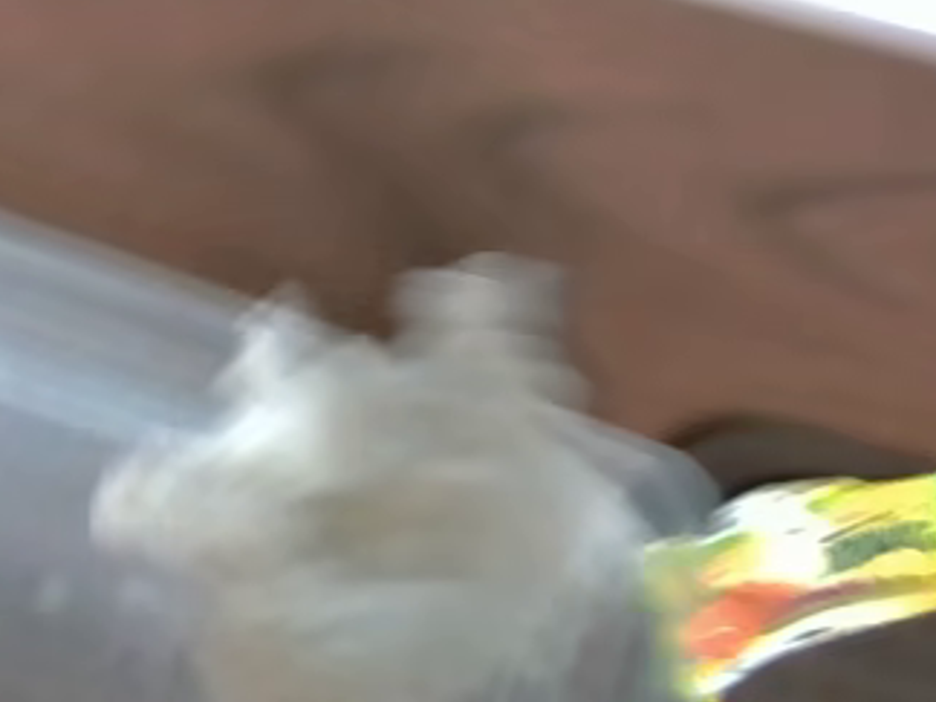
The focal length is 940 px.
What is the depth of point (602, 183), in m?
0.36
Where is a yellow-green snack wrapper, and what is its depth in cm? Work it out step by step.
Position in the image: (833, 556)
Edges: (796, 484), (850, 630)
Apparent size = sqrt((850 - 796)^2 + (630 - 484)^2) = 156 px
Physical size: about 5.1 cm
Distance = focal length * physical size / apparent size = 940 * 5.1 / 156 = 30.7 cm
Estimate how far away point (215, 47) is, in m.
0.35
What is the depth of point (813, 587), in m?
0.30
